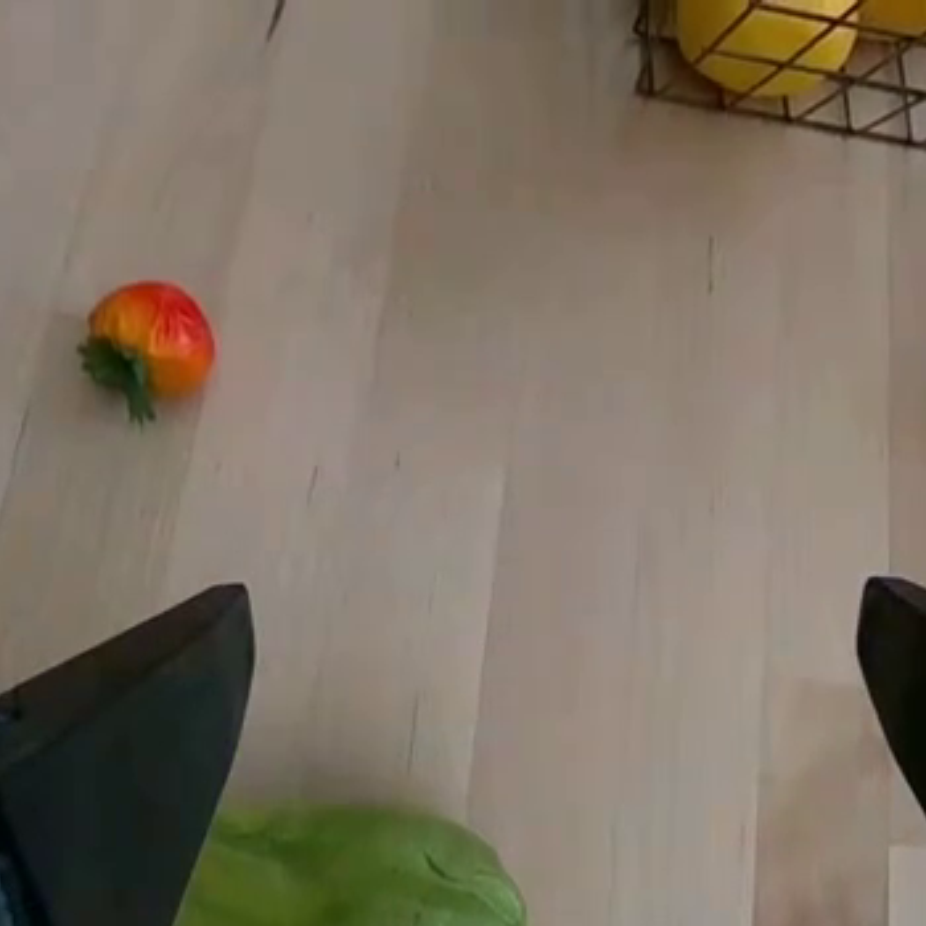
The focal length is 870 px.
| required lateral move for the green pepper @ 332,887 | Left |
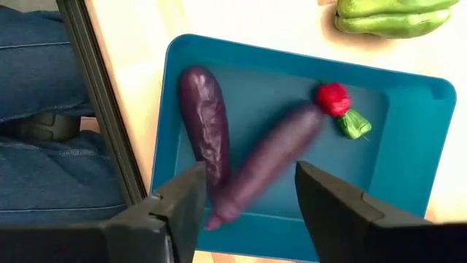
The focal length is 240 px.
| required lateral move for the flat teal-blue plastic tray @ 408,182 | Right |
